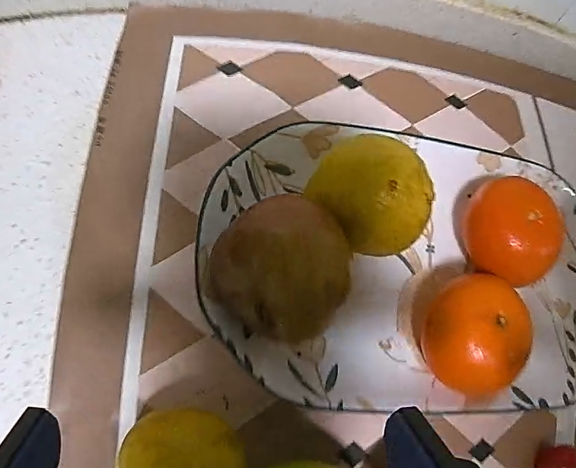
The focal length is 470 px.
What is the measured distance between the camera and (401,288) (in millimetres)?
264

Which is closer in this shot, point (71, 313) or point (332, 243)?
point (332, 243)

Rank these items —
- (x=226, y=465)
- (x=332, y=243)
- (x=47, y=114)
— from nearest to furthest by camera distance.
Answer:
(x=226, y=465) → (x=332, y=243) → (x=47, y=114)

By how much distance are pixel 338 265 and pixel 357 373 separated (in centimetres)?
6.8

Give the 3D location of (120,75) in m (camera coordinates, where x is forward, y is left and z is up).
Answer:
(0.296, 0.112, 0.112)

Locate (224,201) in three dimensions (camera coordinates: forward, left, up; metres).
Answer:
(0.249, 0.034, 0.018)

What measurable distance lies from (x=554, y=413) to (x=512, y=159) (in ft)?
0.556

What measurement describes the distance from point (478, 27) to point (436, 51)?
4.4cm

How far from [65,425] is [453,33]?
39.5 centimetres

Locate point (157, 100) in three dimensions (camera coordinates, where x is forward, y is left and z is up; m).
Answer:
(0.293, 0.084, 0.090)

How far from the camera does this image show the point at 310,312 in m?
0.202

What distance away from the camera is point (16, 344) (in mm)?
225

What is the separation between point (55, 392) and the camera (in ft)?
0.720

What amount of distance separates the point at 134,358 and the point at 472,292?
7.08 inches

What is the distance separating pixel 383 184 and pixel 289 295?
0.069 meters

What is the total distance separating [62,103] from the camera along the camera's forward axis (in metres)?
0.283

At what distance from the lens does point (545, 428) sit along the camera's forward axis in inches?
10.04

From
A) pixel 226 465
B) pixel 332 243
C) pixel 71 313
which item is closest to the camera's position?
pixel 226 465

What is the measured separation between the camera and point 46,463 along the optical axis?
92 mm

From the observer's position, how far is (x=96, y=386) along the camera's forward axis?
0.225 metres

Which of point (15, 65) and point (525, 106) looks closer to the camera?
point (15, 65)

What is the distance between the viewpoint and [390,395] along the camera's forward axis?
0.228m

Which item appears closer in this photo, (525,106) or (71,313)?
(71,313)
